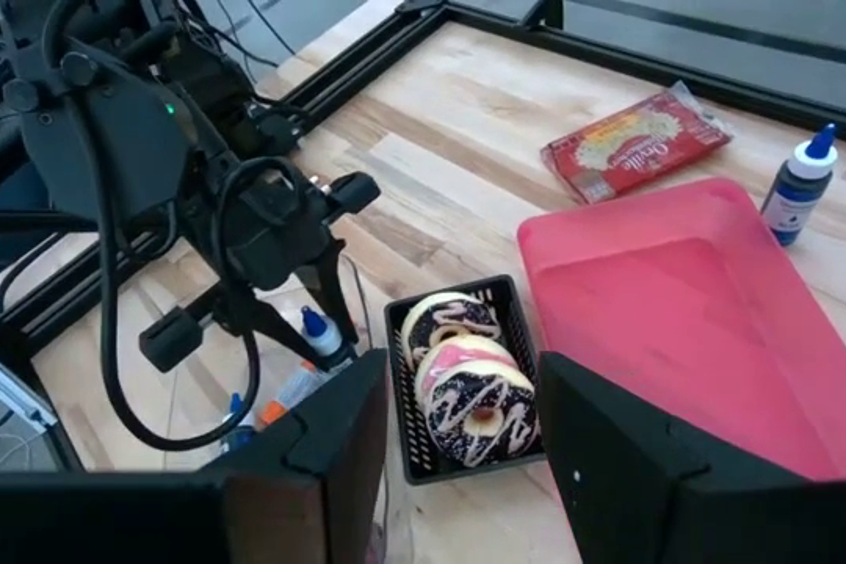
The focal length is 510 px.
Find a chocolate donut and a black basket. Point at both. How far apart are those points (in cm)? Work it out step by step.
Chocolate donut: at (480, 406), depth ≈ 35.8 cm
Black basket: at (431, 469), depth ≈ 38.4 cm
Difference in the image plane ≈ 6.3 cm
Depth difference = 38.4 - 35.8 = 2.6 cm
Straight-line distance = √(difference in the image plane² + depth difference²) = √(6.3² + 2.6²) = 6.8 cm
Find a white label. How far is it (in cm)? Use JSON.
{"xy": [785, 212], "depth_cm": 41.2}
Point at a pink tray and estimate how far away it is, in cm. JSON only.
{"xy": [677, 307], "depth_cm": 43.6}
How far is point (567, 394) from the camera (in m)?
0.09
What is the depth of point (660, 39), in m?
2.02
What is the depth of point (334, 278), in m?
0.34
